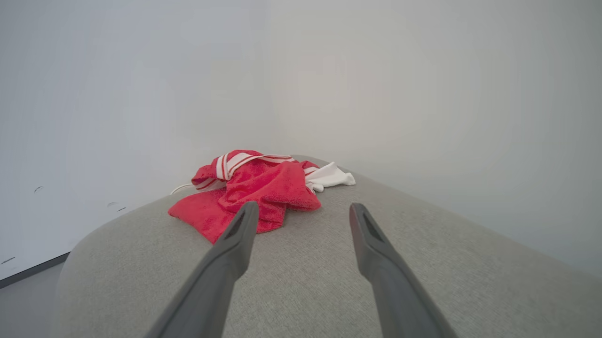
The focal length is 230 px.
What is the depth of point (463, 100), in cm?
42.2
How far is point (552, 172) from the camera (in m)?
0.36
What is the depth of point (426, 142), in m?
0.51
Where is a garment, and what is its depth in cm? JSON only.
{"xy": [253, 188], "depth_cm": 33.7}
